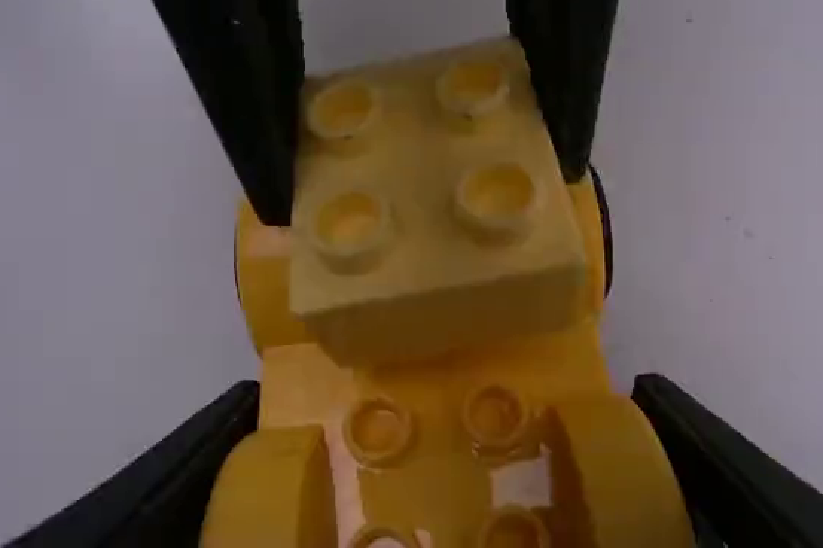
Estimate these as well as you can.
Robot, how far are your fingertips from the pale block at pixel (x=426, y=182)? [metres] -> 0.042 m.
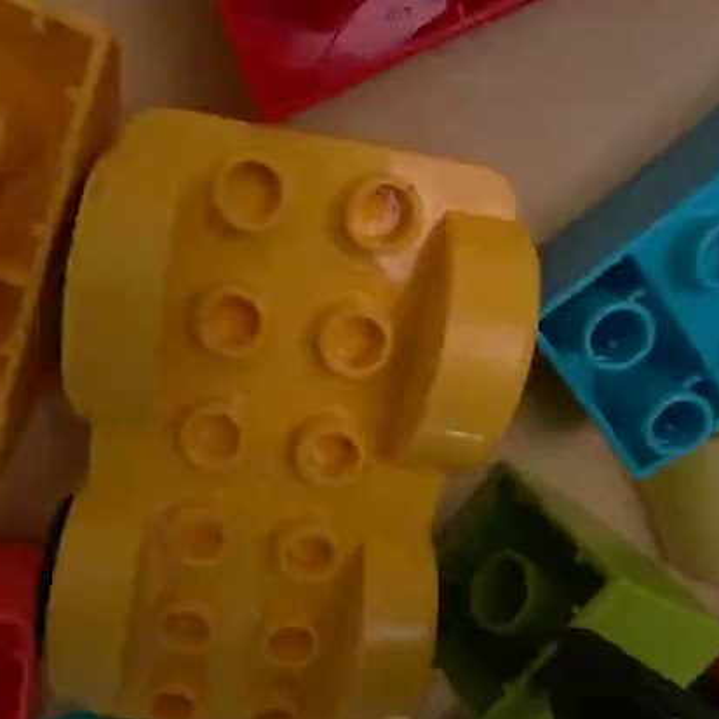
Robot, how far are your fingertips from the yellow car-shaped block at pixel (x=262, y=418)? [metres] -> 0.036 m.
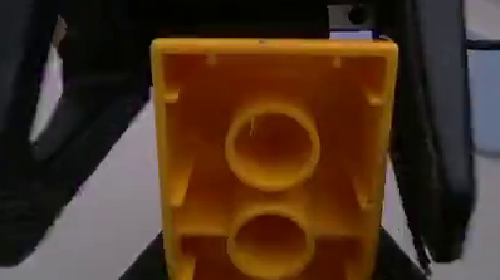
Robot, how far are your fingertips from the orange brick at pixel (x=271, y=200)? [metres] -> 0.029 m.
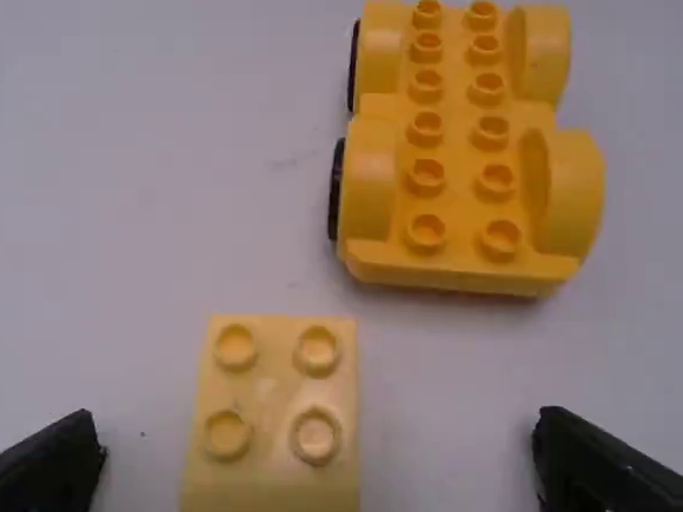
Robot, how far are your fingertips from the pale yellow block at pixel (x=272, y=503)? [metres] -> 0.022 m.
